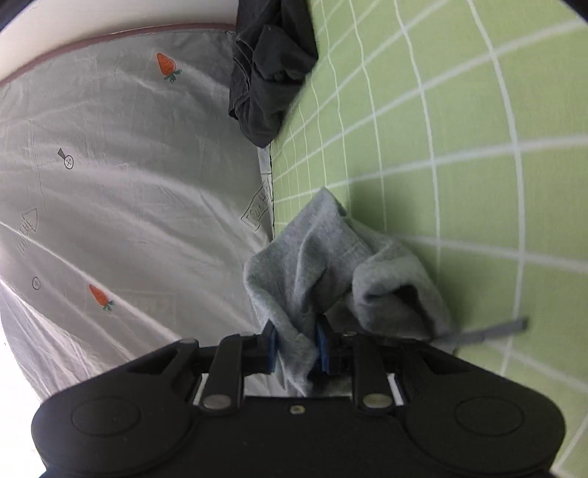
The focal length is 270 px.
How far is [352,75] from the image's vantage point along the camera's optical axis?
147mm

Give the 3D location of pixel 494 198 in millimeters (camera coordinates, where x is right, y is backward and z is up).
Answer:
(65, -73, 19)

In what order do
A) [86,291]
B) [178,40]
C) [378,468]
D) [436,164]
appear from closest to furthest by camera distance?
[378,468] < [436,164] < [178,40] < [86,291]

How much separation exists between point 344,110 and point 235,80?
28.9 cm

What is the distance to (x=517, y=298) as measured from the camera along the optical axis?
0.067m

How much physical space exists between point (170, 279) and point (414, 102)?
1.740 ft

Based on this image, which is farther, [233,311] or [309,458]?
[233,311]

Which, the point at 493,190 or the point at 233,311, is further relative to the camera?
the point at 233,311

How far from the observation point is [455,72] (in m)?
0.073

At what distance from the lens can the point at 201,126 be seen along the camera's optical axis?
443 millimetres

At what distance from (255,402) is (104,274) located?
0.565 meters

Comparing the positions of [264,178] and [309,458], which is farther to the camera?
[264,178]

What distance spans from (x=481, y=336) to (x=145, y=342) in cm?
61.2

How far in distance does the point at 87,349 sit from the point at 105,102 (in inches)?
20.67

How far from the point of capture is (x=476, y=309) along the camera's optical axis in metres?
0.086

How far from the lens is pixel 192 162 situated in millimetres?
447

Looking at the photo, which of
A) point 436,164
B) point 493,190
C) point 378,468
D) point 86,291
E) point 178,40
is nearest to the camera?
point 378,468

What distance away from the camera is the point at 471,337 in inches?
3.48

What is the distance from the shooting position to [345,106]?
0.550ft

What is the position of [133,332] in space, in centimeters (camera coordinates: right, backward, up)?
(-36.3, -50.0, -16.9)

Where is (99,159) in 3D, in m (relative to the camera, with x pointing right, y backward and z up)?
(-0.377, -0.389, 0.180)

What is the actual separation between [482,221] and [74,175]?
61.8 cm

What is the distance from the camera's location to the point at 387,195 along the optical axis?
0.456 feet
